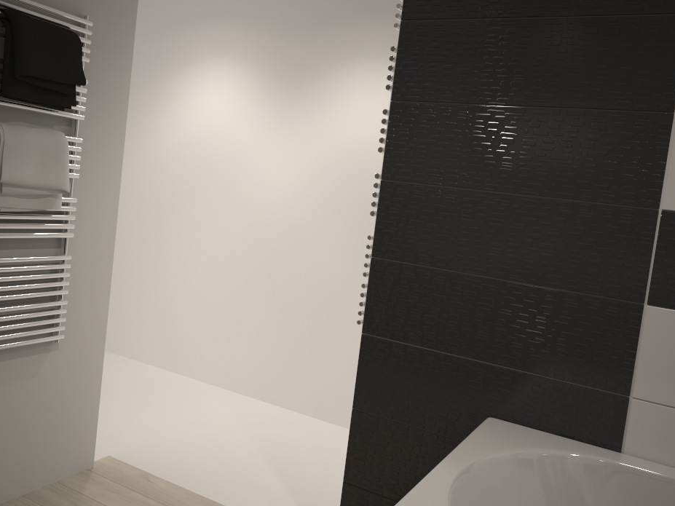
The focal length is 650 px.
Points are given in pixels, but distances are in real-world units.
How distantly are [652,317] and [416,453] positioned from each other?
2.94 ft

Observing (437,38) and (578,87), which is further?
(437,38)

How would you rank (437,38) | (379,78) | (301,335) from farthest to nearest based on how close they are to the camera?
(301,335) > (379,78) > (437,38)

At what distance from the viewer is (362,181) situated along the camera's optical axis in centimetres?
365

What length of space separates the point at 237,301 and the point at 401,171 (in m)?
2.10

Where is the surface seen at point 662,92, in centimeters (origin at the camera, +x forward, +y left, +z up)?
(187, -94, 47)

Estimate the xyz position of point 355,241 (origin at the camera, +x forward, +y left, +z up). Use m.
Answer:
(3.69, -0.10, 0.07)

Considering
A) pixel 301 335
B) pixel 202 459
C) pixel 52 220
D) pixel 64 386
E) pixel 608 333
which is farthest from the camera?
pixel 301 335

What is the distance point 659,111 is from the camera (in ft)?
6.17

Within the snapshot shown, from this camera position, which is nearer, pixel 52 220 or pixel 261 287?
pixel 52 220

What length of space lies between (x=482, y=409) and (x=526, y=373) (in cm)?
20

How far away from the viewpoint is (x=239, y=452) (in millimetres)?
3240

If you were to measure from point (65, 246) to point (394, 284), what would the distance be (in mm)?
1303

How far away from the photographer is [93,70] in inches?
99.9

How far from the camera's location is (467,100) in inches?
84.3

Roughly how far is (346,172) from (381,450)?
1.80m

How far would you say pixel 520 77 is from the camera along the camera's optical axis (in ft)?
6.76

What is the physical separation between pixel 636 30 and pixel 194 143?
2.95 meters

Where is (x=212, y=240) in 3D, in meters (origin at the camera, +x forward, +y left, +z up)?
(4.17, 0.81, 0.08)

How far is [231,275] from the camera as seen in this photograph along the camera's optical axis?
13.5 feet

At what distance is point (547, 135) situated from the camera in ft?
6.65

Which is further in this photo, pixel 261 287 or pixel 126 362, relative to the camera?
pixel 126 362

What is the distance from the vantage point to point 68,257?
2.52 meters
